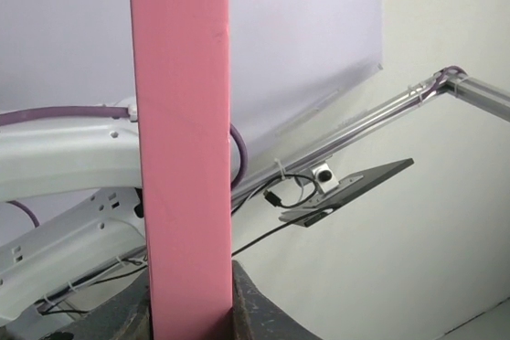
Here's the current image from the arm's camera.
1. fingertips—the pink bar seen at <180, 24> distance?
Right now, the pink bar seen at <180, 24> is 91 mm from the gripper tips.
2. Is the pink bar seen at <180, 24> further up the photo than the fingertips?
Yes.
